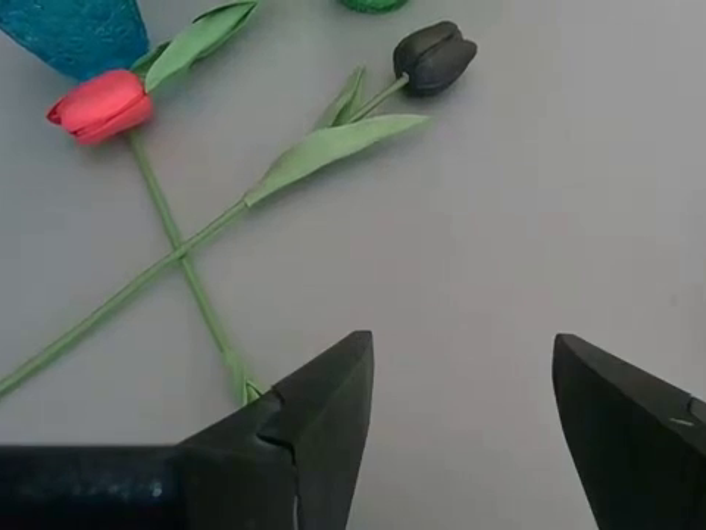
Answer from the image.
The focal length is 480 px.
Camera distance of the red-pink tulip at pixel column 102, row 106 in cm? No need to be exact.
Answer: 23
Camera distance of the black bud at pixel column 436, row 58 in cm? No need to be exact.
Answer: 25
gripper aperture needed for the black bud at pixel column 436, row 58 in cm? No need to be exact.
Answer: 4
